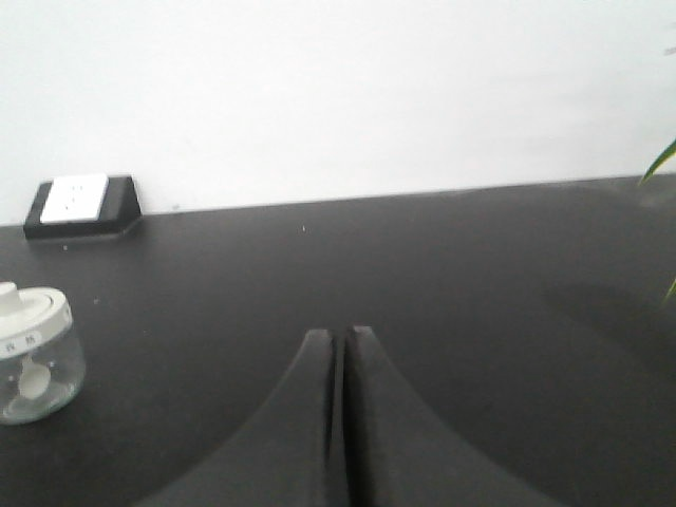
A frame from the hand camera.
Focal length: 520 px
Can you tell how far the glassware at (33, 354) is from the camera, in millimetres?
about 381 millimetres
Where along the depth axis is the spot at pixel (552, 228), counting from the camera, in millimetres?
about 678 millimetres
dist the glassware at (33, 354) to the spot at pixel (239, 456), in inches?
about 14.8 inches
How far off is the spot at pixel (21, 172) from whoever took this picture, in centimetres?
about 85.0 centimetres
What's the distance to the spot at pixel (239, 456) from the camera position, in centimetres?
about 7.2 centimetres
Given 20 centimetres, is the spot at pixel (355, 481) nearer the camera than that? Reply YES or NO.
YES
